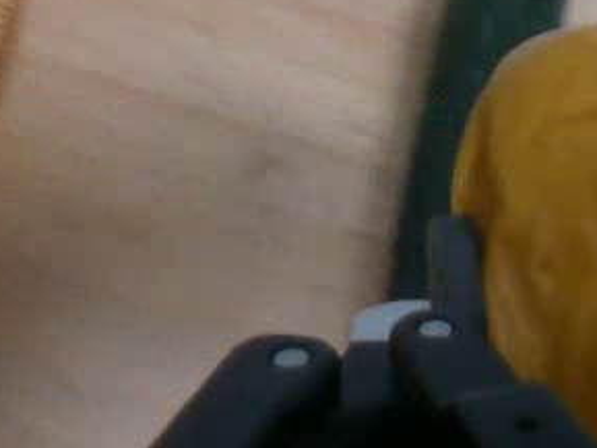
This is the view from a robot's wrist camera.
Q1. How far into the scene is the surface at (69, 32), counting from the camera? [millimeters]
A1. 434 millimeters.

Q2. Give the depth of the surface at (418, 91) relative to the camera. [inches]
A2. 16.8 inches.

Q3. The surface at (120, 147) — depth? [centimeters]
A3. 42.9 centimeters.

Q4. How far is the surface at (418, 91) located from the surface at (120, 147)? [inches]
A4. 4.0 inches.

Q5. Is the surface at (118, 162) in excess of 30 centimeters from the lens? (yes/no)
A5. Yes.

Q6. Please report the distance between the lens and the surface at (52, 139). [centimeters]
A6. 42.9 centimeters.

